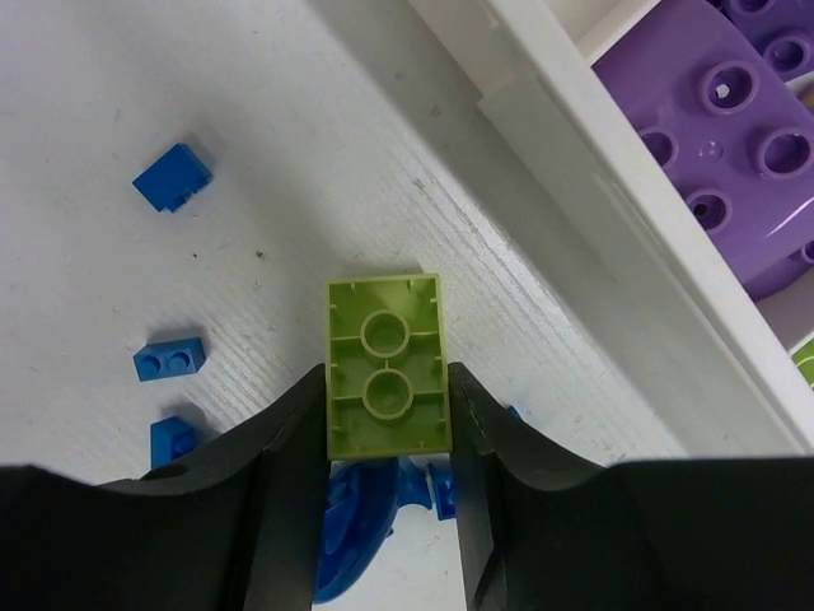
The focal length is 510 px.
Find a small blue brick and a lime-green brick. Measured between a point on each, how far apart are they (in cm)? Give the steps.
Small blue brick: at (168, 183), depth ≈ 12.7 cm
Lime-green brick: at (386, 372), depth ≈ 13.0 cm
Gap in the image plane ≈ 7.3 cm
Depth gap = 13.0 - 12.7 = 0.3 cm
Total distance = sqrt(gap in the image plane^2 + depth gap^2) = sqrt(7.3^2 + 0.3^2) = 7.3 cm
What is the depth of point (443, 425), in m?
0.132
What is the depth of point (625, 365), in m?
0.164
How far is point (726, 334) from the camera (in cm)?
9.6
